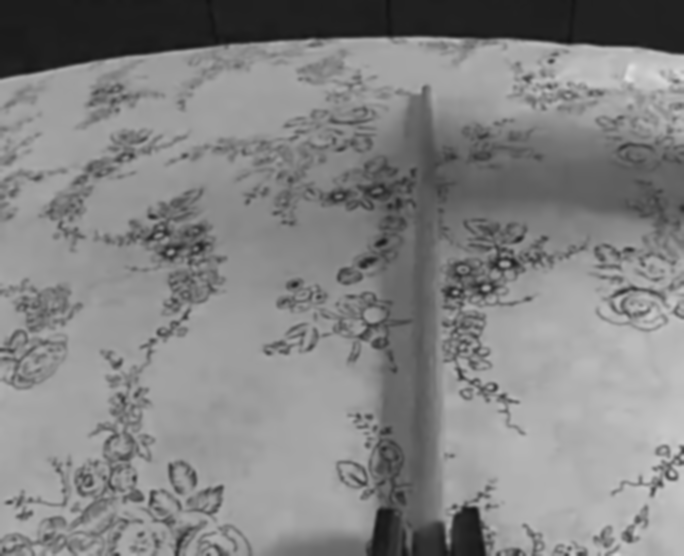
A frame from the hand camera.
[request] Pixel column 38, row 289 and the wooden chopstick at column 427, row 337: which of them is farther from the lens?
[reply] pixel column 38, row 289
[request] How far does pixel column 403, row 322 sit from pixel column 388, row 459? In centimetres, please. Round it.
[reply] approx. 4 cm
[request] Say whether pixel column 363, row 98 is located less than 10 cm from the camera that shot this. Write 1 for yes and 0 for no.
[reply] 0
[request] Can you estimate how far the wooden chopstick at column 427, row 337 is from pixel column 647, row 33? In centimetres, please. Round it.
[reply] approx. 131 cm
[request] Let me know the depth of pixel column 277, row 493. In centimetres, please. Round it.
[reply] approx. 13 cm
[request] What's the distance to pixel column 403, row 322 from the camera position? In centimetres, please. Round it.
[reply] approx. 17 cm
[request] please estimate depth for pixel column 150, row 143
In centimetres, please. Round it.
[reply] approx. 25 cm
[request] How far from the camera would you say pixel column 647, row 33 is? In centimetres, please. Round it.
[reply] approx. 119 cm
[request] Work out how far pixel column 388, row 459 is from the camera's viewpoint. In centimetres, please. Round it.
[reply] approx. 14 cm
